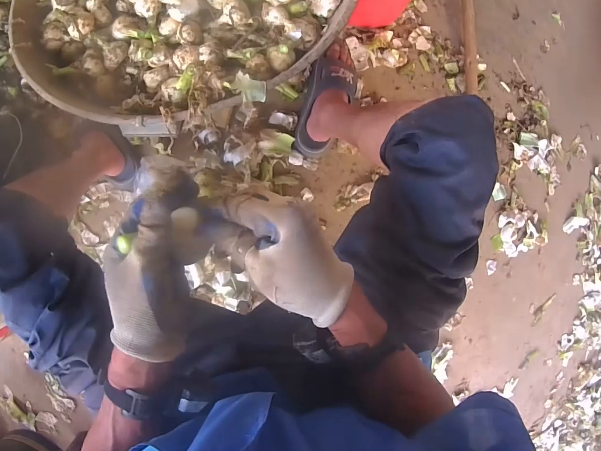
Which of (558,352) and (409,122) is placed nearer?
(409,122)

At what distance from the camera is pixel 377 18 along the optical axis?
0.789m

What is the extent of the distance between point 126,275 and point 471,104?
0.403 meters

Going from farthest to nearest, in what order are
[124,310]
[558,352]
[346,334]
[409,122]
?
[558,352] → [409,122] → [346,334] → [124,310]

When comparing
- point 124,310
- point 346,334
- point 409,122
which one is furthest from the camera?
point 409,122

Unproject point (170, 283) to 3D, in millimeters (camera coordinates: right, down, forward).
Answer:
(-105, 49, 277)

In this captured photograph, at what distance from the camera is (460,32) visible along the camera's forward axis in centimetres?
83.9

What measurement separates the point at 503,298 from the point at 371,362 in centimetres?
82.9

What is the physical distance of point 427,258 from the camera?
373 mm

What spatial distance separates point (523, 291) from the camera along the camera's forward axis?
940 mm

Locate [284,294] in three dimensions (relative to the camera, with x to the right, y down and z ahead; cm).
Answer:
(-1.2, 5.4, 27.9)

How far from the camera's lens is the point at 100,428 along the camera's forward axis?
275mm

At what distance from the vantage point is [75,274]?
0.360 meters

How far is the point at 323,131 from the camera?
73.6 centimetres

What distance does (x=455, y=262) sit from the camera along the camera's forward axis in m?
0.376

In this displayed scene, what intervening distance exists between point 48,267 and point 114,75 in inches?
12.38

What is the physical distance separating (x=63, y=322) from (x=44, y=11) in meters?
0.547

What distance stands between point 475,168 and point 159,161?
588 millimetres

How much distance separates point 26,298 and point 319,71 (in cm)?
72.2

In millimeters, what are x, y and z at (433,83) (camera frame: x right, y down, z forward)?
(360, -366, 846)

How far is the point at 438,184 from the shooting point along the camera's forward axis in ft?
1.210

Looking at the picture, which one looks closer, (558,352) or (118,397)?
(118,397)
